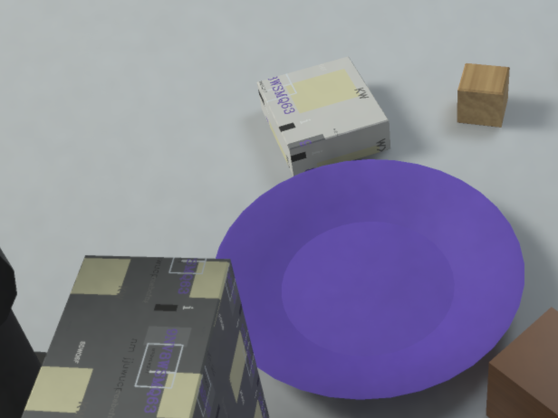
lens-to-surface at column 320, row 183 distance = 24.4 inches
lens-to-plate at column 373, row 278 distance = 22.6 inches
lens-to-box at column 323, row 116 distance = 25.7 inches
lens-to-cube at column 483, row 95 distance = 25.4 inches
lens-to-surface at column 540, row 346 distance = 18.5 inches
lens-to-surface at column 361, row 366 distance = 20.6 inches
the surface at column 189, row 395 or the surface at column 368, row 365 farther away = the surface at column 368, row 365
